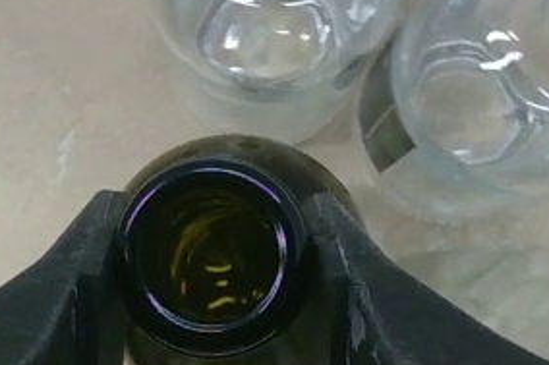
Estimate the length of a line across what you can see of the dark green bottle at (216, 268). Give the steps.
Physical span ≈ 2.8 cm
Opposite edges: (118, 240), (306, 295)
Span in pixels = sqrt((306 - 118)^2 + (295 - 240)^2) = 196 px
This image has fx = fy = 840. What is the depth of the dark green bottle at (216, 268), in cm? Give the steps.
Distance from the camera = focal length * physical span / span in pixels = 840 * 2.8 / 196 = 12.0 cm
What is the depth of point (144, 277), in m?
0.121
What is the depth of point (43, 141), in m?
0.414
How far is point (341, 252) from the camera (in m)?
0.113
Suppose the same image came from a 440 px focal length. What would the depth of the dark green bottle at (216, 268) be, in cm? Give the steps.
Distance from the camera = focal length * physical span / span in pixels = 440 * 2.8 / 196 = 6.3 cm
